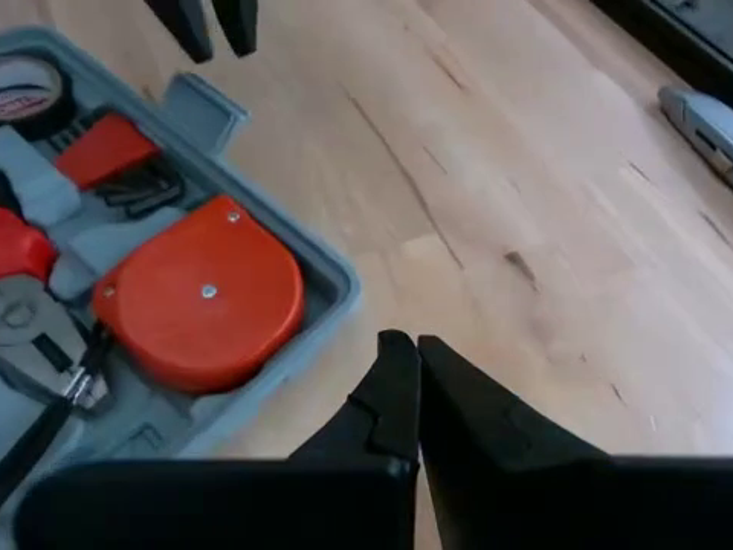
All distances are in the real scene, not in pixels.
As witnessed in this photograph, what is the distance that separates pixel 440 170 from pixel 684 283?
121mm

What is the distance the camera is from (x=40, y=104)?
198mm

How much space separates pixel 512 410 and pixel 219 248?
0.383 ft

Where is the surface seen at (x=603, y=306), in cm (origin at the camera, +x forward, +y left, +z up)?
(20.5, -9.9, -1.3)

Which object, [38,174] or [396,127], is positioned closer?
[38,174]

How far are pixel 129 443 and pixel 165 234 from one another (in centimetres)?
6.4

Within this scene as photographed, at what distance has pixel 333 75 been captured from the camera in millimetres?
268

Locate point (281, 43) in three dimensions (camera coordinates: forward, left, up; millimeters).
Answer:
(278, 47, 129)

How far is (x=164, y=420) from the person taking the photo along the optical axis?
14.4cm

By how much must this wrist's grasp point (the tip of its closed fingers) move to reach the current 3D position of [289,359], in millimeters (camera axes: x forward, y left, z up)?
(40, 35, -7)

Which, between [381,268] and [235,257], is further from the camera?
[381,268]

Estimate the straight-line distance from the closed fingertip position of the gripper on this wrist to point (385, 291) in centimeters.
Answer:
8.7

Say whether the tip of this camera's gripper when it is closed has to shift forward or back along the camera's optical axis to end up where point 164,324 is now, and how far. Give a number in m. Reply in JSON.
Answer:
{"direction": "forward", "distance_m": 0.035}

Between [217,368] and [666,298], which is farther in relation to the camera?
[666,298]

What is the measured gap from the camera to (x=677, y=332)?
0.664ft

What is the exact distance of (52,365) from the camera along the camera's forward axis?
140 millimetres

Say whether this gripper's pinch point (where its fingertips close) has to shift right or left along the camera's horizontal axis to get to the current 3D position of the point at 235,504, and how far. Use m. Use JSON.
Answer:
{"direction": "left", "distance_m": 0.022}

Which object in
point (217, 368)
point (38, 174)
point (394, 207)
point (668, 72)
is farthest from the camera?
point (668, 72)

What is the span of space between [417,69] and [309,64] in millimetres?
61

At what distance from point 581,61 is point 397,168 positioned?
169mm

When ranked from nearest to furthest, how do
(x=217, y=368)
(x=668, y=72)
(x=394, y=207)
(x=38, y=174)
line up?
(x=217, y=368), (x=38, y=174), (x=394, y=207), (x=668, y=72)

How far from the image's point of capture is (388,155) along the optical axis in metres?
0.239

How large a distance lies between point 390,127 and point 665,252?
0.471 ft

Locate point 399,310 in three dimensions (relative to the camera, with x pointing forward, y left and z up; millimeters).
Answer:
(190, -13, -14)

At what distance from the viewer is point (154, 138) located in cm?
19.5

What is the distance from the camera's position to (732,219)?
248 millimetres

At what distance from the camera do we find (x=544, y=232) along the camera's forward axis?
22.4 centimetres
